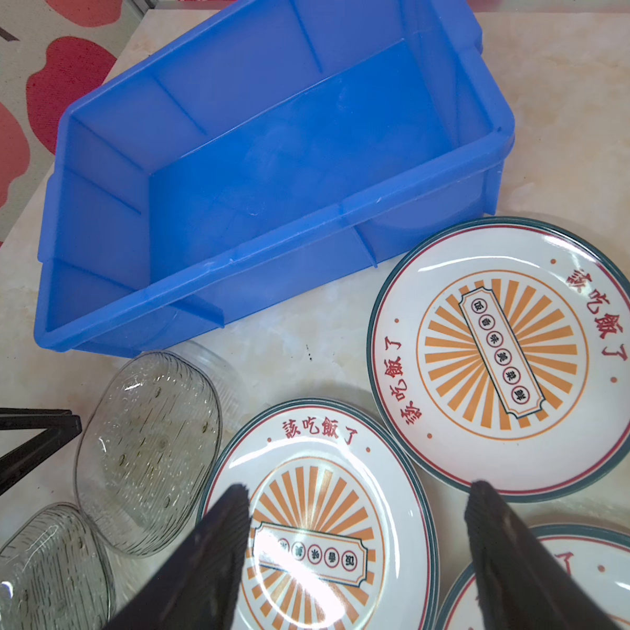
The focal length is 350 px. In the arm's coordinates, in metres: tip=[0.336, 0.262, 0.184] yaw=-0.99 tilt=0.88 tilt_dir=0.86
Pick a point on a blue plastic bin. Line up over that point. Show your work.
Blue plastic bin: at (311, 134)
Going straight down, the gripper lands at: (426, 467)
Offset right in the image: about -0.095 m
Offset up in the image: about 0.293 m
Image right, in the arm's axes = (cos(yaw), sin(yaw)) = (cos(-0.99), sin(-0.99)) = (0.549, -0.836)
Image up, in the arm's axes = (-sin(yaw), cos(yaw)) = (0.836, 0.549)
Move = offset right * image right + offset up * image up = -0.095 * (0.549, -0.836) + 0.293 * (0.836, 0.549) = (0.193, 0.240) m
New position = tip + move = (0.336, 0.262) + (0.193, 0.240) = (0.529, 0.502) m
Distance to move = sqrt(0.193^2 + 0.240^2) = 0.308 m
Lined up before moving (within 0.02 m)? 0.308 >= 0.02, so no
